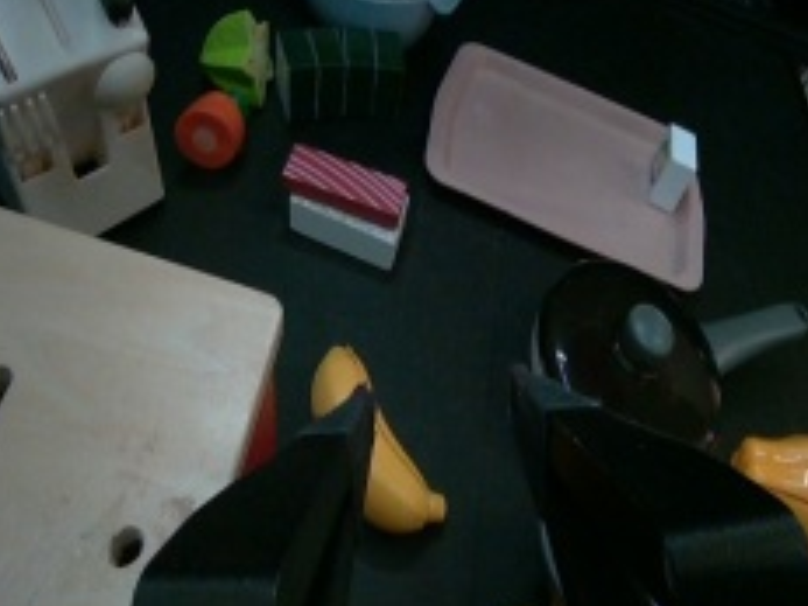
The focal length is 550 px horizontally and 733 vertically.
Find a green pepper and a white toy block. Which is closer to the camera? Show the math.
Green pepper: at (236, 50), depth ≈ 38.9 cm
White toy block: at (64, 78), depth ≈ 25.7 cm
Compare the depths: 25.7 < 38.9
Closer to the camera: white toy block
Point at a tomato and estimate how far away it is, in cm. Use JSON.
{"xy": [211, 127], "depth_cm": 34.8}
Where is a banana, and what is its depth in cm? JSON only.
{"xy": [390, 457], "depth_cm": 26.8}
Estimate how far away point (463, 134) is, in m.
0.434
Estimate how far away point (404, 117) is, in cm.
43.3
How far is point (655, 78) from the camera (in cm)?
53.9
